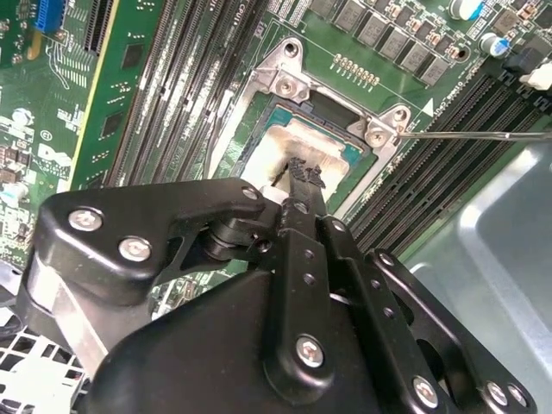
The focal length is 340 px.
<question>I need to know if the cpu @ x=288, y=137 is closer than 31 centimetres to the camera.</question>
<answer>yep</answer>
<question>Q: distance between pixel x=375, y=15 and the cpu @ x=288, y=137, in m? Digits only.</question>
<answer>0.06</answer>
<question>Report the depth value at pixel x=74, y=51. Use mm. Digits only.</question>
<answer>138</answer>
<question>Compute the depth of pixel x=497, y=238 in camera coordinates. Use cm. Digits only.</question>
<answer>16</answer>
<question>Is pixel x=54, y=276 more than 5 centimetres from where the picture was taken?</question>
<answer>yep</answer>
